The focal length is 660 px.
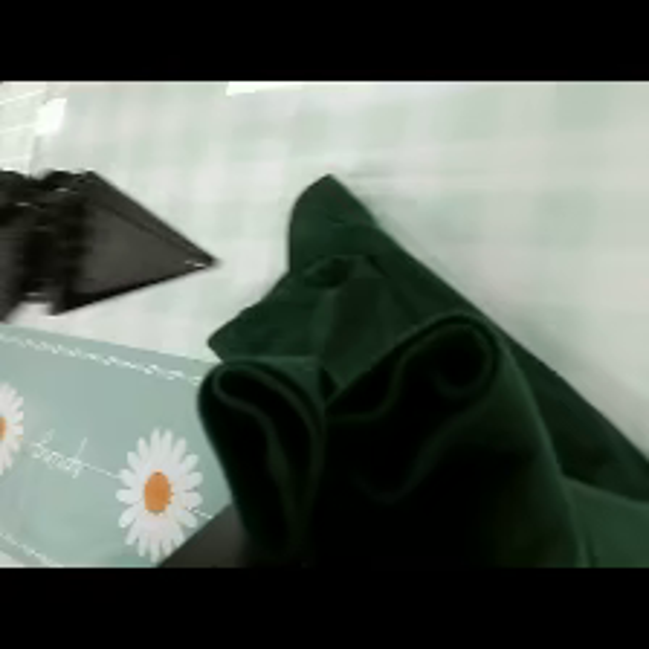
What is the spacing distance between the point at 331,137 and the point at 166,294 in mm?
226

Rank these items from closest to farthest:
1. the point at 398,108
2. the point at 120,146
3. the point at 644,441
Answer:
the point at 644,441 < the point at 398,108 < the point at 120,146

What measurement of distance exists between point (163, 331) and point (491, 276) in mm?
334

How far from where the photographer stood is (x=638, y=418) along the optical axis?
392mm

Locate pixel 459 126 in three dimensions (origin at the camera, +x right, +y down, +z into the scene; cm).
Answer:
(13.5, -17.9, 50.7)

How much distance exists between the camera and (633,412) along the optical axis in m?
0.394

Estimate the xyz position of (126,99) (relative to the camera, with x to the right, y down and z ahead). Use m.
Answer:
(-0.183, -0.307, 0.782)

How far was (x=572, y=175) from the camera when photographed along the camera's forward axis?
1.468 ft

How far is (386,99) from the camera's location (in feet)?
1.813

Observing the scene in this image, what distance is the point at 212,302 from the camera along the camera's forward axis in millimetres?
630

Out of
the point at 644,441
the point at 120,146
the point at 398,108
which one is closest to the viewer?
the point at 644,441

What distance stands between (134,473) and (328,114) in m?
0.382

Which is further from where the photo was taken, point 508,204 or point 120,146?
point 120,146

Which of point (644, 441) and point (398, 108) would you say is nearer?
point (644, 441)

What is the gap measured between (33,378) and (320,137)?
1.459 ft

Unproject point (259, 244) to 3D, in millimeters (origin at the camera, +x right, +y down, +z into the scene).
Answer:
(-21, -106, 609)

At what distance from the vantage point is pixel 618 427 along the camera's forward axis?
39.8 centimetres

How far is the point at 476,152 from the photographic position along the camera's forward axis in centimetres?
49.4

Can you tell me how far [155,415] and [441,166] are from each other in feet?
1.135

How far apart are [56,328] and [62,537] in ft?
0.792

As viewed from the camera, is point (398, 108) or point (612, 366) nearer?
point (612, 366)

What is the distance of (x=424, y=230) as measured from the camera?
507 mm

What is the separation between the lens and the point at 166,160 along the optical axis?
71.6 centimetres
